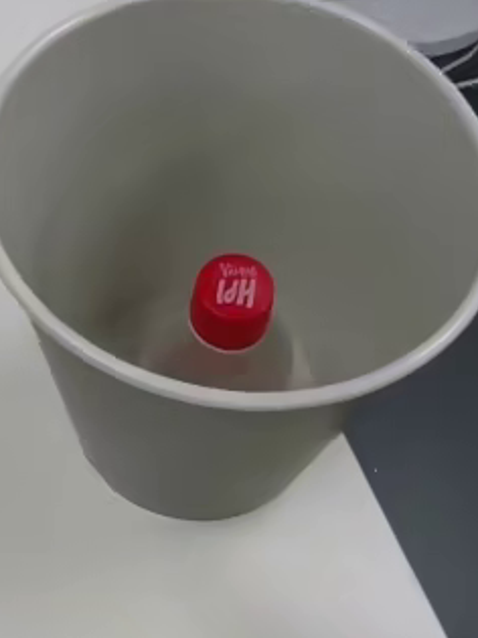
(1) How far from the camera would you say the gray bin at 193,446 is, in inches? Reply in plain English.
Solution: That's 12.5 in.
(2) How far from the camera would you say the plastic bottle at 231,302 is, in inches? Reply in plain English.
Solution: That's 11.6 in.
(3) How far from the camera would you say point 389,337 is, in inches? Reply in plain English.
Solution: That's 15.4 in.
(4) How far from the camera would you say point 57,628 is, in inches? Reply in plain English.
Solution: That's 17.0 in.
(5) How far from the camera would you say point 426,634 is, in inches? Reply in plain English.
Solution: That's 17.8 in.
(6) How far from the camera would you say point 193,45 is, in inches? Reply in plain English.
Solution: That's 15.0 in.
(7) What's the depth to point 108,389, in inches? Reply in plain English.
Solution: Somewhere near 11.2 in.
